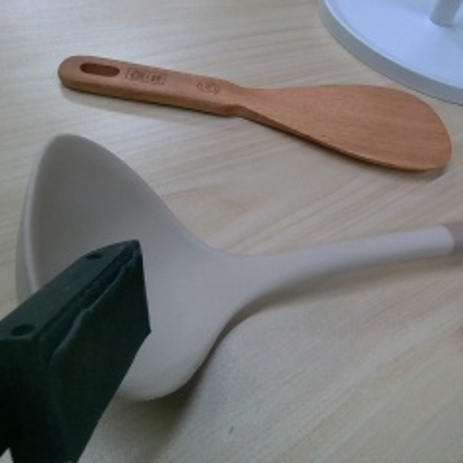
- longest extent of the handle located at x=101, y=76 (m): 0.10
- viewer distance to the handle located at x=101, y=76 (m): 0.23
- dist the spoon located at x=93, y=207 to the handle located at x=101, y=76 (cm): 12
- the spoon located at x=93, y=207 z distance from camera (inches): 5
